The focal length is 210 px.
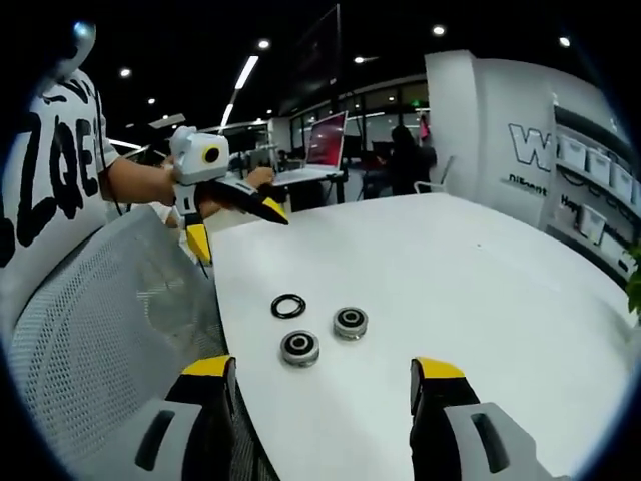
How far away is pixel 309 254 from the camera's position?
43.2 centimetres

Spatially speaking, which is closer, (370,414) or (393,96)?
(370,414)

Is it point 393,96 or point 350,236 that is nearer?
point 350,236

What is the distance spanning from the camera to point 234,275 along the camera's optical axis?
36.6 cm

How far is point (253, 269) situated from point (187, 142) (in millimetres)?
253

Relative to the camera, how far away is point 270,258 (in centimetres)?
42.0

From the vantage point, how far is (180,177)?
0.232 m

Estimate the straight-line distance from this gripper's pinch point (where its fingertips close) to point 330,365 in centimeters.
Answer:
9.6

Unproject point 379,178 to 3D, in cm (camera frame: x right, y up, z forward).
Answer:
(60.4, 82.6, 210.2)

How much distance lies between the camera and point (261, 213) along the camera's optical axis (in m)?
0.296

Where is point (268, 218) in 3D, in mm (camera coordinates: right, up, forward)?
(-78, 54, 299)

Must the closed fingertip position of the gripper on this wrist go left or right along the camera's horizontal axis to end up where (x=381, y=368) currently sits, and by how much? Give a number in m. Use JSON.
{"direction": "right", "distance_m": 0.058}

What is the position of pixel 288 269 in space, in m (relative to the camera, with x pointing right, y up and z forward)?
(-0.061, -0.024, 0.381)

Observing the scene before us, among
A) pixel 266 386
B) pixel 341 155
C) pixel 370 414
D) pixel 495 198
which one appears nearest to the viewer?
pixel 370 414

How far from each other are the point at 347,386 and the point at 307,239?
0.359 metres

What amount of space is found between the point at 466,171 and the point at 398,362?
2400 mm

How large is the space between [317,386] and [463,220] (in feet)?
2.346

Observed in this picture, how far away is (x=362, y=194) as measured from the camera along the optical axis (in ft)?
7.188

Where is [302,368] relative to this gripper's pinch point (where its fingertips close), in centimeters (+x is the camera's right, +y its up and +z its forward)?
(-2.5, -5.7, 7.6)

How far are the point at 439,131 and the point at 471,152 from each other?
1.611 ft

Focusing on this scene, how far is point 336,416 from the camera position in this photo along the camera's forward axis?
0.151 meters

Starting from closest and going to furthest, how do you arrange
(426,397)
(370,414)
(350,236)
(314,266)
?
(426,397) < (370,414) < (314,266) < (350,236)

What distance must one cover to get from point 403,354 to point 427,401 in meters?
0.133

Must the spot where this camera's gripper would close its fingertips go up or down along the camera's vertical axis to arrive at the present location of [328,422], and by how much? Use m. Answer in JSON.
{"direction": "down", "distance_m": 0.086}

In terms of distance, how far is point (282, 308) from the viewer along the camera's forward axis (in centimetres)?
28.9

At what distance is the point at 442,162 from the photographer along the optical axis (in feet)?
6.575

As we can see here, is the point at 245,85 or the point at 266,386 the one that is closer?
the point at 266,386
